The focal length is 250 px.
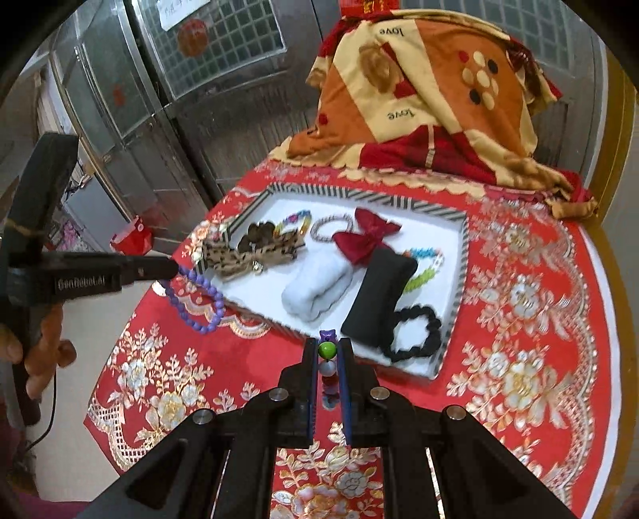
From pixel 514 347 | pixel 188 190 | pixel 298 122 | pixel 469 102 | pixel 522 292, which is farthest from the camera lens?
pixel 188 190

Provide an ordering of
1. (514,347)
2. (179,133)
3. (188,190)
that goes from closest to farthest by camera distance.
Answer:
(514,347), (179,133), (188,190)

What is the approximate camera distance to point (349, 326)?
244 millimetres

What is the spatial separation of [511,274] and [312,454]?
12.44 inches

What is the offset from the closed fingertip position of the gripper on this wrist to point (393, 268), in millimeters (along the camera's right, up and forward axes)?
(71, 52, 114)

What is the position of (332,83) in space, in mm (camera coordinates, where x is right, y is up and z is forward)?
(24, 466, 434)

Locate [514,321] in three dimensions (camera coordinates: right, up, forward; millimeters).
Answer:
(221, -44, 217)

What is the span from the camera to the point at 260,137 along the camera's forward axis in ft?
2.710

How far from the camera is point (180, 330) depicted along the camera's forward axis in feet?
1.006

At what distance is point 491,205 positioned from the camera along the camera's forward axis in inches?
13.09

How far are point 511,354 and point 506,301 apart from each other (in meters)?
0.068

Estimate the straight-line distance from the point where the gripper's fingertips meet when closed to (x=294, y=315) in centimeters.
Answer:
15.5

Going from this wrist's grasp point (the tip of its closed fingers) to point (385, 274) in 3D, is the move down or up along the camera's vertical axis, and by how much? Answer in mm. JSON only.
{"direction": "up", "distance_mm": 46}

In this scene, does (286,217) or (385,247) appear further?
(286,217)

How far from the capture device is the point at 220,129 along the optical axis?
84.1 centimetres

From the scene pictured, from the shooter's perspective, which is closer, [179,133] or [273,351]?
[273,351]

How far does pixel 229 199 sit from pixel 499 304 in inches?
20.03

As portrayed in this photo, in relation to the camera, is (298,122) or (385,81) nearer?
(385,81)

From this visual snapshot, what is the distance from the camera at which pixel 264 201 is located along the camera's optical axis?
1.339 ft

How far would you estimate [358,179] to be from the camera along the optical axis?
0.431 m

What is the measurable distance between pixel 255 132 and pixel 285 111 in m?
0.177

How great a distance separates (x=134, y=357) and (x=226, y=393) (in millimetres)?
197

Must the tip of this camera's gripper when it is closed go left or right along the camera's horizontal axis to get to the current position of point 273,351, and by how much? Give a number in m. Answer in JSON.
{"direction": "left", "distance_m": 0.055}

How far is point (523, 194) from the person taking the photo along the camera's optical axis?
1.064 feet

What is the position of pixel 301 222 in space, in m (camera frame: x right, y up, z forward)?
(-0.032, 0.095, 0.379)

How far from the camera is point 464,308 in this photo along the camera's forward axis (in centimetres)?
24.6

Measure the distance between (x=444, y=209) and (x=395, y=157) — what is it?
0.195 m
